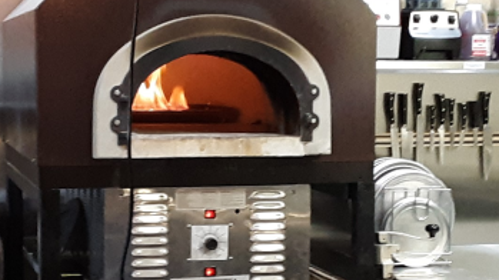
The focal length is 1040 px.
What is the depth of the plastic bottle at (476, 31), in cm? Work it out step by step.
Opposite edges: (475, 3), (476, 60)
True size across the line of sight: about 21.1 cm
Size in pixels = sqrt((476 - 475)^2 + (60 - 3)^2) = 57 px
Distance from the camera = focal length * true size / size in pixels = 1040 * 21.1 / 57 = 385.0 cm
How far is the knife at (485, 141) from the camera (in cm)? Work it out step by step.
Opposite edges: (484, 91), (486, 179)
True size across the line of sight: about 35.4 cm
Size in pixels = sqrt((486 - 484)^2 + (179 - 91)^2) = 88 px
Distance from the camera = focal length * true size / size in pixels = 1040 * 35.4 / 88 = 418.4 cm
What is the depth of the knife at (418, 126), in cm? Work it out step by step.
Opposite edges: (417, 82), (417, 160)
True size across the line of sight: about 30.7 cm
Size in pixels = 160 - 82 = 78 px
Distance from the camera = focal length * true size / size in pixels = 1040 * 30.7 / 78 = 409.3 cm
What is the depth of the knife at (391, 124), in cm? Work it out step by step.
Opposite edges: (388, 91), (392, 156)
True size across the line of sight: about 25.2 cm
Size in pixels = sqrt((392 - 388)^2 + (156 - 91)^2) = 65 px
Distance from the camera = focal length * true size / size in pixels = 1040 * 25.2 / 65 = 403.2 cm
